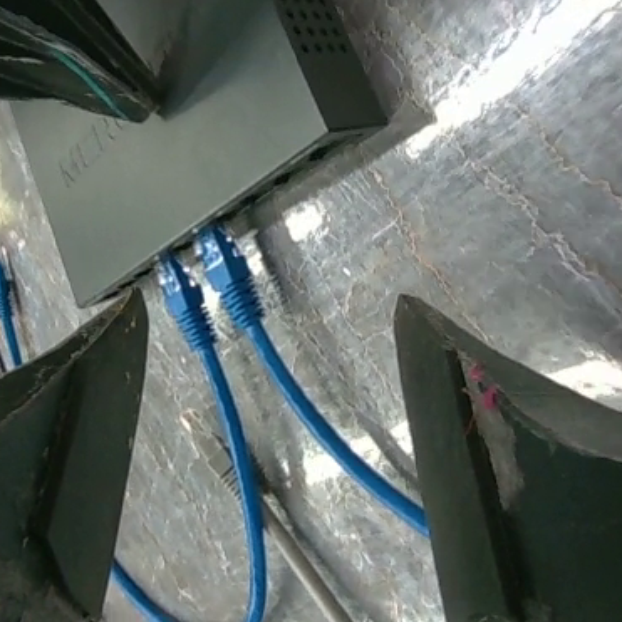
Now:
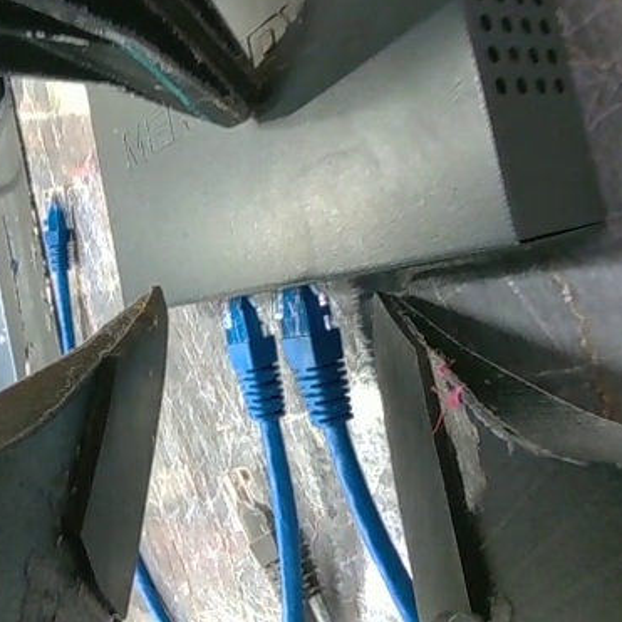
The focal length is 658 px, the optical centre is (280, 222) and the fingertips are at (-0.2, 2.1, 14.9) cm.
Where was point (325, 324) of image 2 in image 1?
[233, 253]
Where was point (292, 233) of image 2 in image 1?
[198, 182]
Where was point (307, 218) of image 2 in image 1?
[206, 167]
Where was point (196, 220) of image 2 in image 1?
[129, 202]
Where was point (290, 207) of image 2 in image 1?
[194, 164]
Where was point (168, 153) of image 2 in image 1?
[98, 162]
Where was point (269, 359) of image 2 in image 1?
[198, 301]
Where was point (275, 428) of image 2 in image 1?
[212, 353]
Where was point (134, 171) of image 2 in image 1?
[72, 186]
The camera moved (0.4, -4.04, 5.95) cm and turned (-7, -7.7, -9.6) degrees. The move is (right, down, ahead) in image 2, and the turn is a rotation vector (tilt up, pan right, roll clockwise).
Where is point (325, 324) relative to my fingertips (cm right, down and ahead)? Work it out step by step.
Same point in image 1: (233, 253)
Lens distortion: small
Corrected for the turn = (233, 253) rotated by (7, 7.7, 9.6) degrees = (323, 172)
Disparity in y = 172 - 324 = -152 px
Pixels from centre = 172 - 222 = -50 px
Depth = (focal length * move down - pixels from centre * move ahead) / disparity = (658 * (-4.04) - (-50) * 5.95) / (-152) = (-2658.32 - (-297.5)) / (-152) = -2360.82 / (-152) = 15.5 cm
Right of the camera = (x - centre x) * depth / focal length = (325 - 280) * 15.5 / 658 = 1.1 cm
Down from the camera = (y - centre y) * depth / focal length = (324 - 222) * 15.5 / 658 = 2.4 cm
From the fingertips = (right, down, depth) - fingertips = (1.1, 2.4, 15.5) - (-0.2, 2.1, 14.9) = (1.3, 0.3, 0.6) cm
Would the fingertips close on that exact spot? yes
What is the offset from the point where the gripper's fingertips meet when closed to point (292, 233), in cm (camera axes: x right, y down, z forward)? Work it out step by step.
Same point in image 1: (198, 182)
Lens distortion: small
Corrected for the turn = (198, 182) rotated by (7, 7.7, 9.6) degrees = (301, 95)
Disparity in y = 95 - 233 = -138 px
Pixels from centre = 95 - 222 = -127 px
Depth = (focal length * move down - pixels from centre * move ahead) / disparity = (658 * (-4.04) - (-127) * 5.95) / (-138) = (-2658.32 - (-755.65)) / (-138) = -1902.67 / (-138) = 13.8 cm
Right of the camera = (x - centre x) * depth / focal length = (292 - 280) * 13.8 / 658 = 0.3 cm
Down from the camera = (y - centre y) * depth / focal length = (233 - 222) * 13.8 / 658 = 0.2 cm
From the fingertips = (right, down, depth) - fingertips = (0.3, 0.2, 13.8) - (-0.2, 2.1, 14.9) = (0.5, -1.9, -1.1) cm
Would the fingertips close on that exact spot? no
